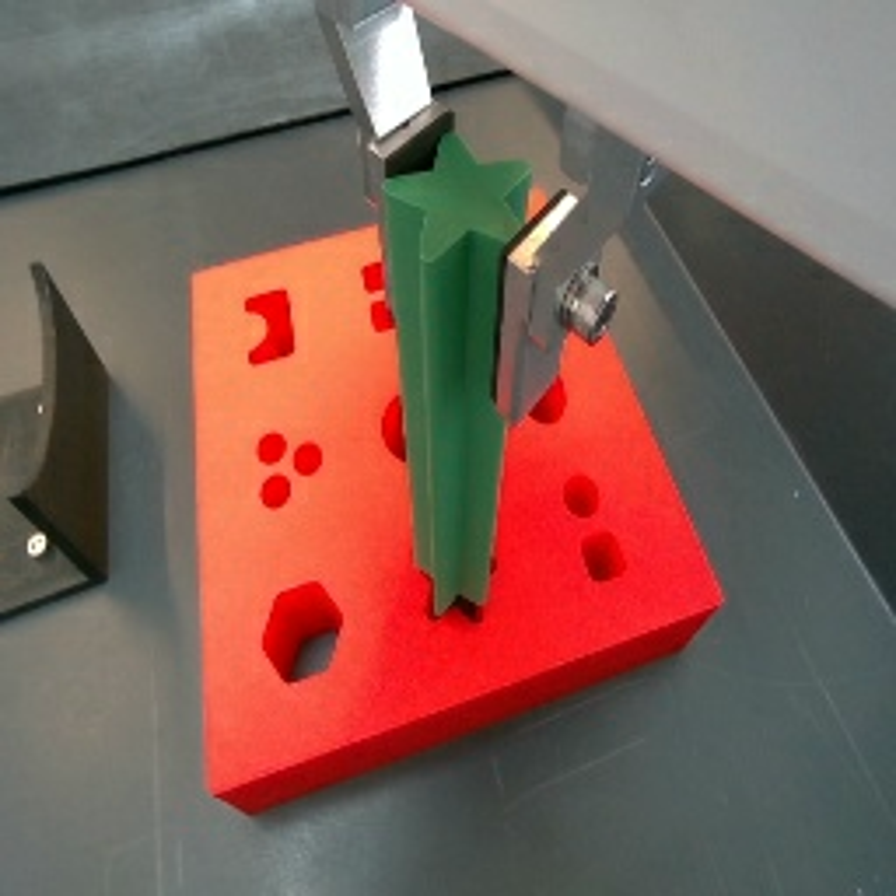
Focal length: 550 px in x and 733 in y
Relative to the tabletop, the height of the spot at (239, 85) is twenty-three millimetres.
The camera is two hundred eighty-three millimetres above the tabletop.
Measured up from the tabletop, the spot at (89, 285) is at zero millimetres.
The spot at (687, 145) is two hundred forty millimetres above the tabletop.
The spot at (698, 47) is two hundred forty-eight millimetres above the tabletop.
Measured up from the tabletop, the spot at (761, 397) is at zero millimetres.
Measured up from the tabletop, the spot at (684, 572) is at forty-nine millimetres.
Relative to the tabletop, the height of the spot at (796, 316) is forty millimetres.
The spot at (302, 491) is forty-nine millimetres above the tabletop.
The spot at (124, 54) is forty-six millimetres above the tabletop.
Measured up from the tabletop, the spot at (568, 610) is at forty-nine millimetres.
